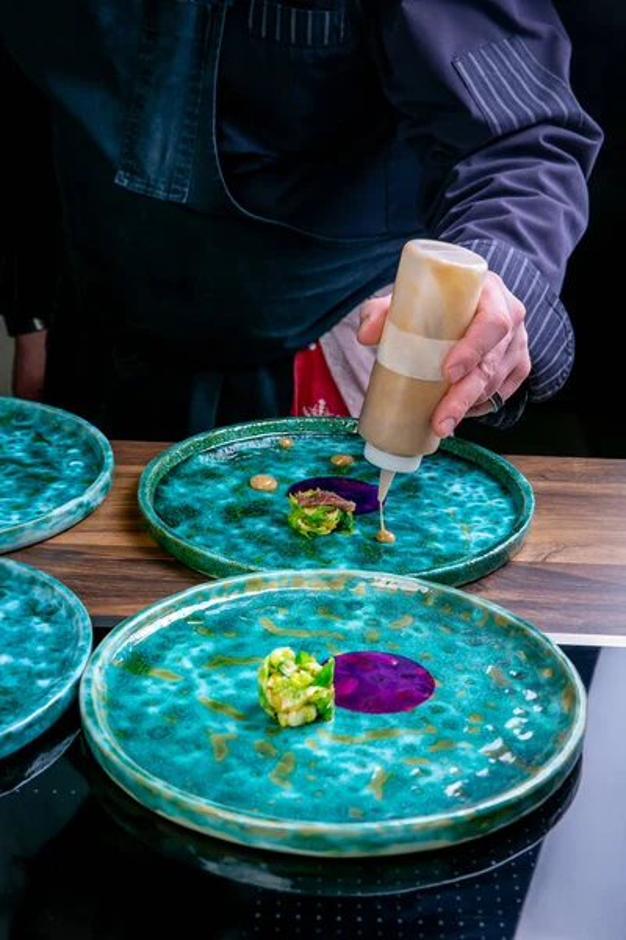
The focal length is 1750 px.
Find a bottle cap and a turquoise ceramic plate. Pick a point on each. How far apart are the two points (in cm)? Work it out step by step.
Bottle cap: at (390, 461), depth ≈ 118.7 cm
Turquoise ceramic plate: at (387, 737), depth ≈ 98.6 cm
Difference in the image plane ≈ 15.6 cm
Depth difference = 118.7 - 98.6 = 20.1 cm
Straight-line distance = sqrt(difference in the image plane^2 + depth difference^2) = sqrt(15.6^2 + 20.1^2) = 25.4 cm
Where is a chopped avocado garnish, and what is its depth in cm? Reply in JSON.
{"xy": [296, 688], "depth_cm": 98.3}
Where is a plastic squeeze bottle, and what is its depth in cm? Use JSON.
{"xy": [418, 353], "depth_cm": 113.5}
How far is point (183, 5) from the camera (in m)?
1.42
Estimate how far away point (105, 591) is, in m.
1.16
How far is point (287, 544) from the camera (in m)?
1.20
